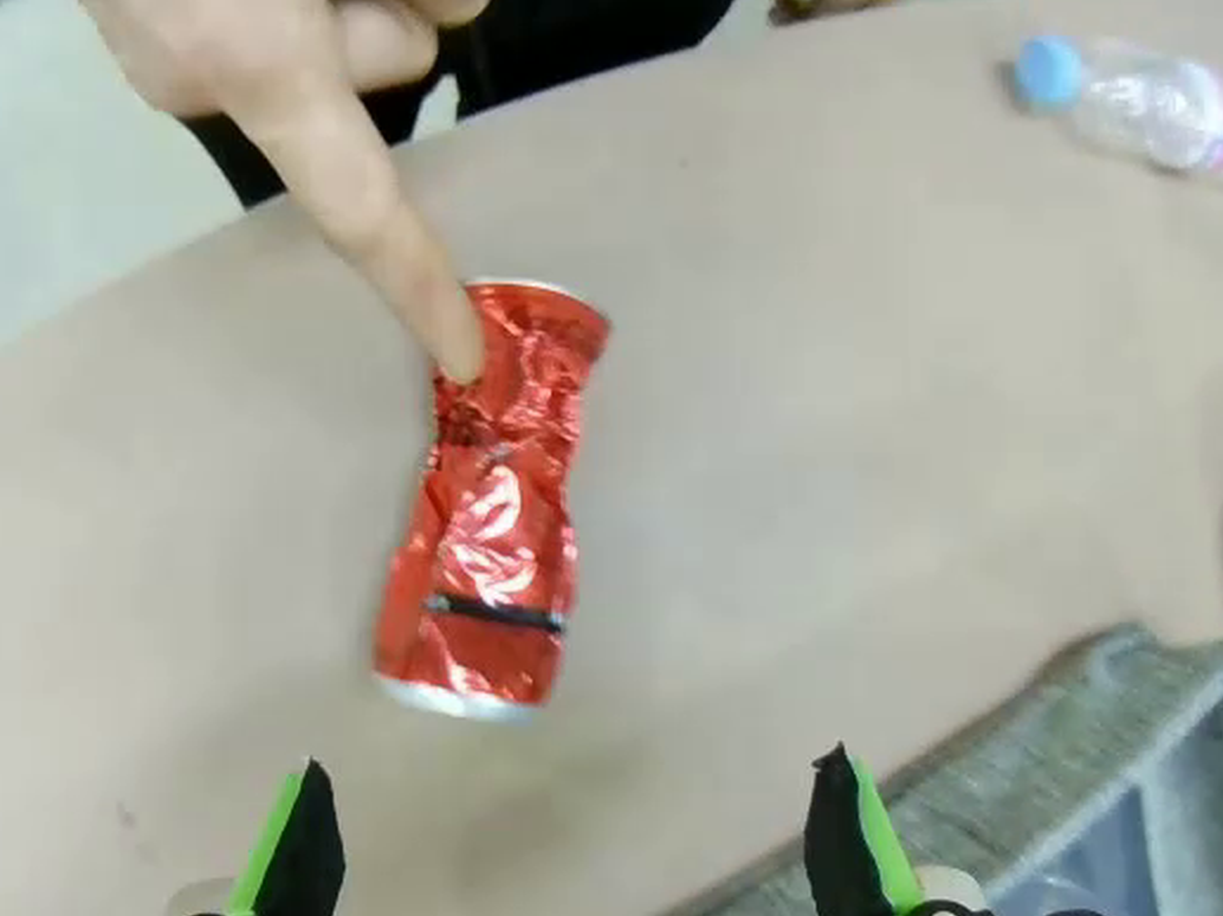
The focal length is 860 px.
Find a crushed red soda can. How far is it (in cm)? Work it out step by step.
Location: (493, 529)
Edges: (453, 714), (542, 286)
Size in the image = sqrt((542 - 453)^2 + (714 - 286)^2) = 437 px
Physical size ≈ 12.1 cm
Depth = focal length * physical size / size in the image = 860 * 12.1 / 437 = 23.8 cm
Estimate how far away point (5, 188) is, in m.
1.094
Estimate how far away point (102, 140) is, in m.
1.110
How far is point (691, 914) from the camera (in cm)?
27.9
